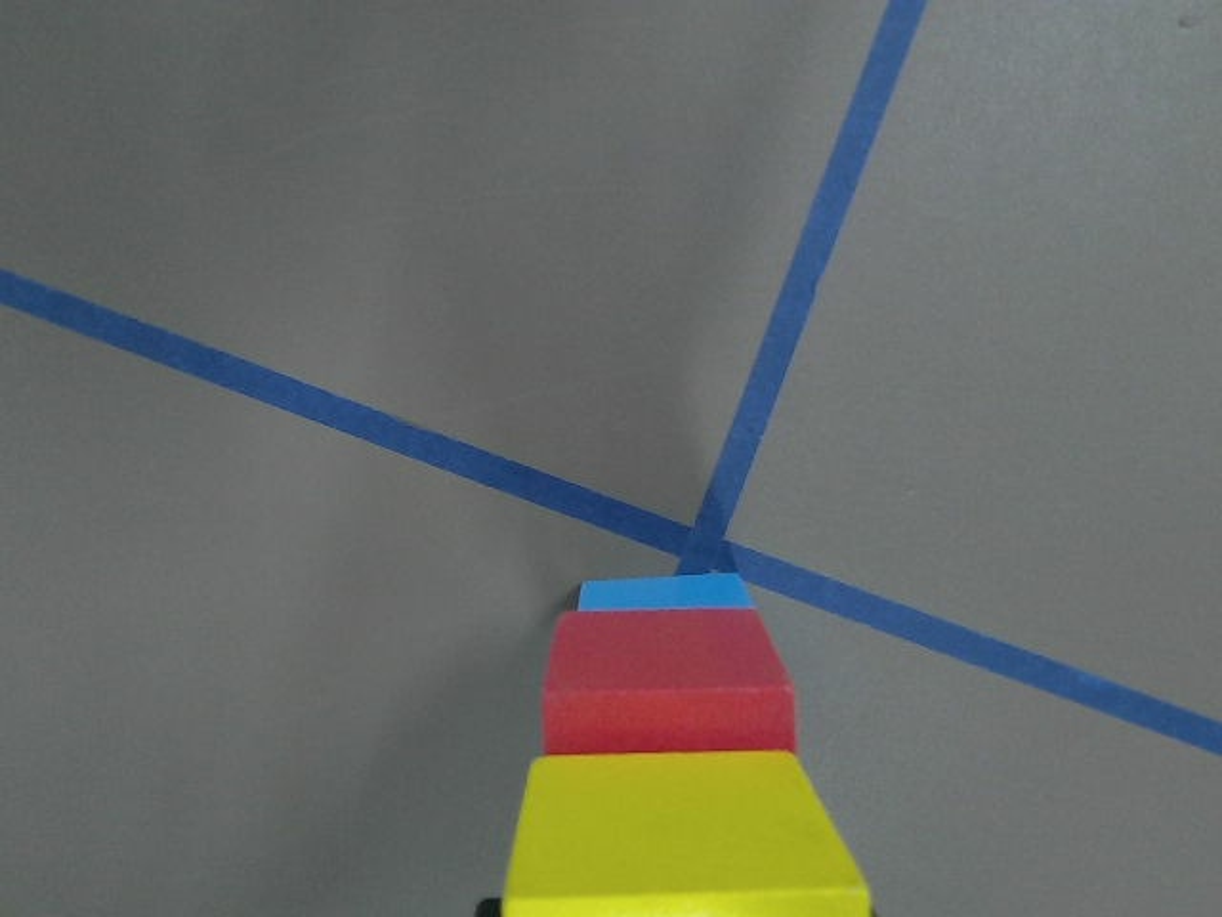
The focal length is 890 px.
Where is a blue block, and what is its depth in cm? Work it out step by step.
Pixel: (659, 595)
Edge pixels: (579, 594), (747, 590)
Span in the image = √((747 - 579)² + (594 - 590)²) = 168 px
Physical span ≈ 4.8 cm
Distance from the camera = focal length · physical span / span in the image = 890 · 4.8 / 168 = 25.4 cm
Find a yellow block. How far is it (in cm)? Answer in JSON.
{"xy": [667, 830], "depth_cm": 14.2}
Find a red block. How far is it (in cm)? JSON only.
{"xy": [667, 684], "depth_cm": 17.4}
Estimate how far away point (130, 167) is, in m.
0.256
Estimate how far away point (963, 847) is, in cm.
27.8
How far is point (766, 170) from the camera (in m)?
0.251
